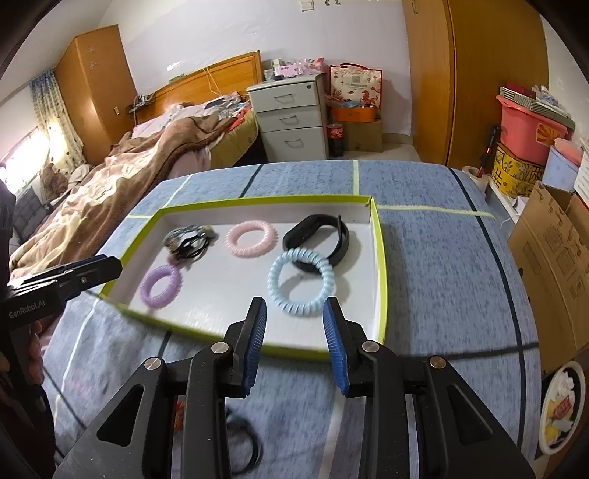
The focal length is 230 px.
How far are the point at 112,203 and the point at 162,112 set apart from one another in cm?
162.9

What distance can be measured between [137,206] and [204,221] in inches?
8.77

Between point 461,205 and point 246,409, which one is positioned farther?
point 461,205

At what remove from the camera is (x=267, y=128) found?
121.7 centimetres

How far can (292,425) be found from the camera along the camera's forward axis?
115 millimetres

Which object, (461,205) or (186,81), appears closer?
(461,205)

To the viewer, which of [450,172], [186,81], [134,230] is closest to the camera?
[450,172]

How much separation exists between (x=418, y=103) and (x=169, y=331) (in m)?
1.563

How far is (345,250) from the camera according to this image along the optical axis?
19.8cm

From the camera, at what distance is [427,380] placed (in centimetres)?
5.8

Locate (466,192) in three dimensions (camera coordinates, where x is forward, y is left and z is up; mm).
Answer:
(232, -232, 74)

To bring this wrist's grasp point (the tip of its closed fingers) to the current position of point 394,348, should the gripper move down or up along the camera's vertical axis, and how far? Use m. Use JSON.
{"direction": "down", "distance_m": 0.034}

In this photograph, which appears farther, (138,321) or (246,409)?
(138,321)

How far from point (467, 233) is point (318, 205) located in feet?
0.550

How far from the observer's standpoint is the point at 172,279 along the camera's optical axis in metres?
0.213

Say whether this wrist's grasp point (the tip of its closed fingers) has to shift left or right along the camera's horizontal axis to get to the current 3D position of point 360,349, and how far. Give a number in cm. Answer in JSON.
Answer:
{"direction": "right", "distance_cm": 2.4}

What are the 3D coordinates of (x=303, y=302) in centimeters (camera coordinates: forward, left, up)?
(17.8, -0.9, -4.4)

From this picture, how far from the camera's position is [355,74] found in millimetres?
1091

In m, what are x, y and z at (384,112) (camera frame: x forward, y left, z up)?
(1.346, -0.671, 0.985)

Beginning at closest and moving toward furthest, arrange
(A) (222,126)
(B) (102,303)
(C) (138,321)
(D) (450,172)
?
(C) (138,321)
(B) (102,303)
(D) (450,172)
(A) (222,126)

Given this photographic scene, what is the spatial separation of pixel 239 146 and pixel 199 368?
121.6 centimetres

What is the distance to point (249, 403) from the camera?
0.424 ft

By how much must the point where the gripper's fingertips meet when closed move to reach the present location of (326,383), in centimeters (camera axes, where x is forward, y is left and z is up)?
(0.4, -2.1, -5.5)

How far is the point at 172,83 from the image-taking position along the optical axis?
1384 millimetres

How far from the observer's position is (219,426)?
0.044 metres

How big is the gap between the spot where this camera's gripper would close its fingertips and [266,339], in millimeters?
51

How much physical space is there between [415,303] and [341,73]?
4.969 feet
